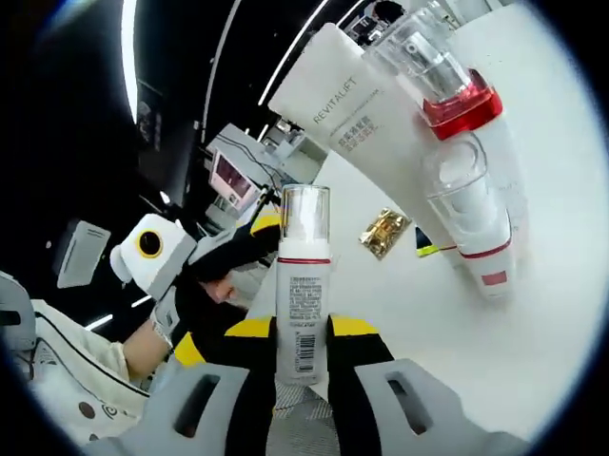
measured depth of the point at <299, 68> (cm): 7.5
direct distance the point at <306, 343>–the point at <285, 381> (cm): 3.2
the point at <306, 343> z-depth (cm): 9.9
distance to the point at <383, 259> minus distance to the point at <386, 330> (cm): 6.2
depth reading for the point at <284, 163> (cm): 354.2
the point at <285, 381> observed depth (cm): 9.7
